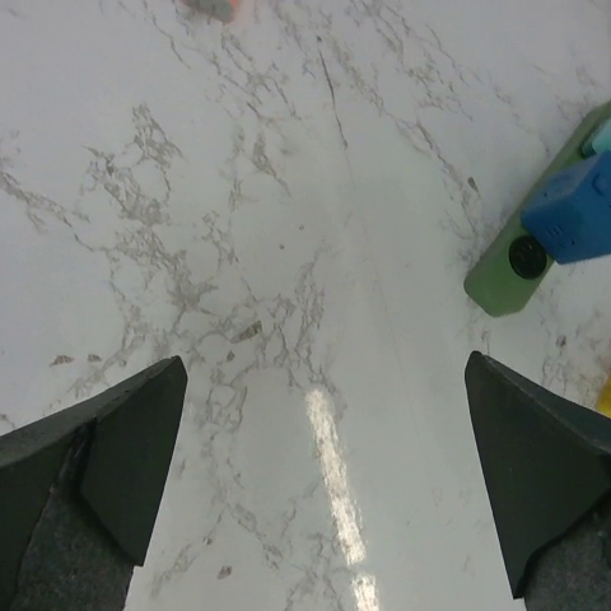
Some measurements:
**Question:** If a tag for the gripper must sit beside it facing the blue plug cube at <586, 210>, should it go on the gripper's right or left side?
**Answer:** right

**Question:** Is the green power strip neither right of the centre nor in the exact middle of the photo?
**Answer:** no

